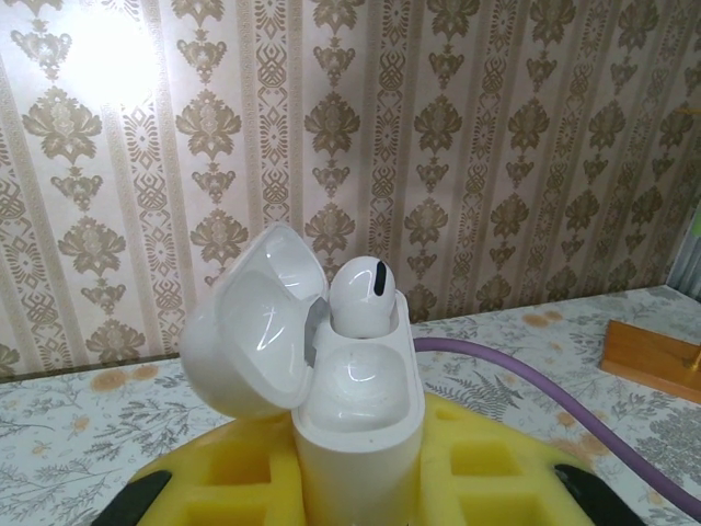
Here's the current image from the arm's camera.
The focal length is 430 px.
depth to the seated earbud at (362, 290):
0.092m
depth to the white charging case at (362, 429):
0.062m
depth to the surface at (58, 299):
0.506m
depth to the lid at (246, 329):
0.064m
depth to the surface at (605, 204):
0.704m
